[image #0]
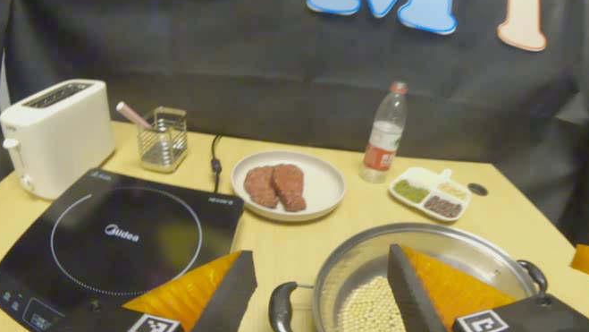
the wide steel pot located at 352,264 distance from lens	34.4 centimetres.
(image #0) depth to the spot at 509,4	46.0 centimetres.
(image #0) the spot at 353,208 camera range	52.9 centimetres.
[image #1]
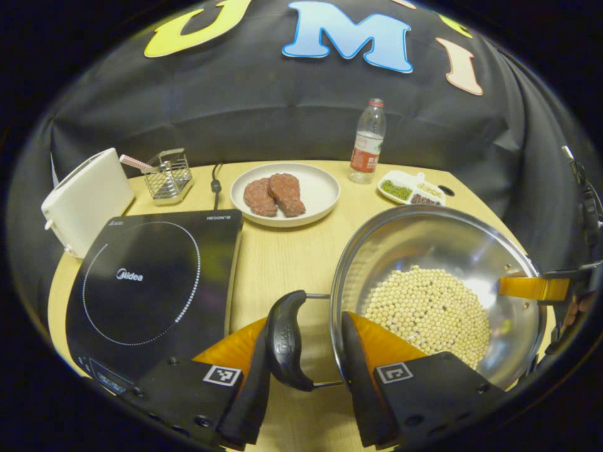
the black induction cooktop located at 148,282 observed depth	17.8 centimetres.
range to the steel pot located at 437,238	22.8 centimetres.
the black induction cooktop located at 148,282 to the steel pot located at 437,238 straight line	37.5 centimetres.
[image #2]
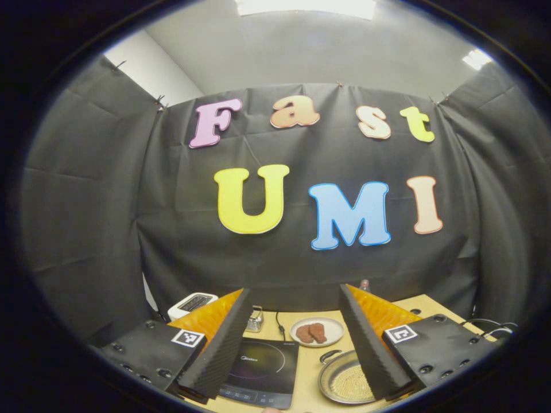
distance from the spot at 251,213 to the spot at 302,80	221.0 centimetres.
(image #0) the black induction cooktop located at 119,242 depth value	30.7 centimetres.
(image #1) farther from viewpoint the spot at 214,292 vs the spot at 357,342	The spot at 214,292.
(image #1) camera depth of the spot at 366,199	42.0 centimetres.
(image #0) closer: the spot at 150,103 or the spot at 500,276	The spot at 500,276.
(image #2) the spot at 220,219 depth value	82.4 centimetres.
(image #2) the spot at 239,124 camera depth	87.1 centimetres.
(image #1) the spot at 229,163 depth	54.2 centimetres.
